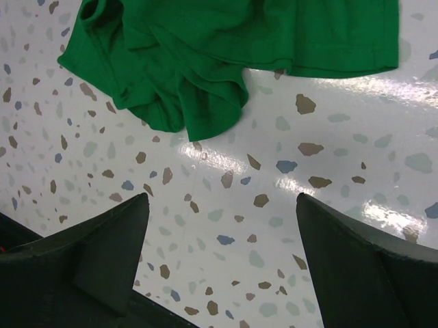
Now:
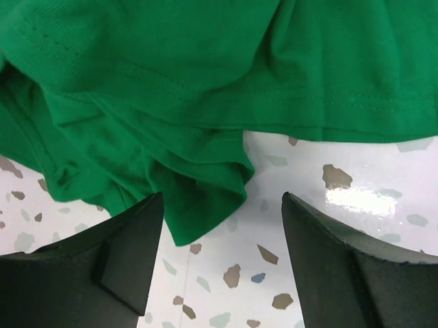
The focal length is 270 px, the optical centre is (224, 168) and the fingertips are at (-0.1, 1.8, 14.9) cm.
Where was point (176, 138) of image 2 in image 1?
[197, 62]
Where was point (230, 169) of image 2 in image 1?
[232, 91]
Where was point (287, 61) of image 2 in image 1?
[272, 16]
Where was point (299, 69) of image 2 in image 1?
[279, 21]
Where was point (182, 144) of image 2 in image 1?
[201, 67]
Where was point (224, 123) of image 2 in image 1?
[230, 58]
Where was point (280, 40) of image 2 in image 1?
[268, 1]
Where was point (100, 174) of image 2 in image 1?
[148, 86]
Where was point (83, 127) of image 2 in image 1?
[142, 52]
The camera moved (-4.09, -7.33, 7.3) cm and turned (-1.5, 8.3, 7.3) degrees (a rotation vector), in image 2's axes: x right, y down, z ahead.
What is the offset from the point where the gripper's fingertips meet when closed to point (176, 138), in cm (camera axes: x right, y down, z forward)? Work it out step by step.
In image 1: (197, 62)
Lens distortion: small
Corrected for the turn = (197, 62) rotated by (1.5, -8.3, -7.3) degrees = (142, 58)
Parallax in y = 58 - 138 = -80 px
Pixels from centre = 58 - 168 = -110 px
Depth = (focal length * move down - pixels from centre * move ahead) / parallax = (270 * (-7.33) - (-110) * 7.3) / (-80) = (-1979.1 - (-803)) / (-80) = -1176.1 / (-80) = 14.7 cm
Right of the camera = (x - centre x) * depth / focal length = (176 - 224) * 14.7 / 270 = -2.6 cm
Down from the camera = (y - centre y) * depth / focal length = (138 - 168) * 14.7 / 270 = -1.6 cm
Offset = (right, down, depth) - fingertips = (-2.6, -1.6, 14.7) - (-0.1, 1.8, 14.9) = (-2.5, -3.4, -0.2) cm
Between the fingers? no
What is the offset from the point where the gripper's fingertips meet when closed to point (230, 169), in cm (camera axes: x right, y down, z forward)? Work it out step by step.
In image 1: (232, 91)
Lens distortion: small
Corrected for the turn = (232, 91) rotated by (1.5, -8.3, -7.3) degrees = (182, 85)
Parallax in y = 85 - 169 = -84 px
Pixels from centre = 85 - 168 = -83 px
Depth = (focal length * move down - pixels from centre * move ahead) / parallax = (270 * (-7.33) - (-83) * 7.3) / (-84) = (-1979.1 - (-605.9)) / (-84) = -1373.2 / (-84) = 16.3 cm
Right of the camera = (x - centre x) * depth / focal length = (230 - 224) * 16.3 / 270 = 0.4 cm
Down from the camera = (y - centre y) * depth / focal length = (169 - 168) * 16.3 / 270 = 0.1 cm
Offset = (right, down, depth) - fingertips = (0.4, 0.1, 16.3) - (-0.1, 1.8, 14.9) = (0.5, -1.7, 1.4) cm
Between the fingers? no
